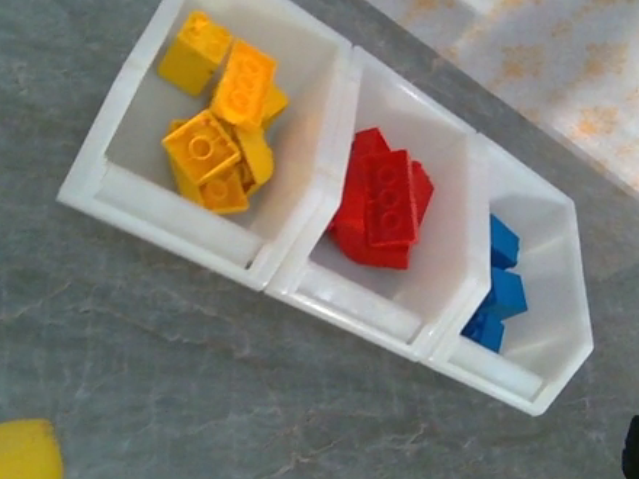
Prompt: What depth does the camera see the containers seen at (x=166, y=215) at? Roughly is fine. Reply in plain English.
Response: About 12 inches.

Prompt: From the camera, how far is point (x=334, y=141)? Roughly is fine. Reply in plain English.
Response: Around 13 inches.

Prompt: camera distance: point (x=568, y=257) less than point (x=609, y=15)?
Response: yes

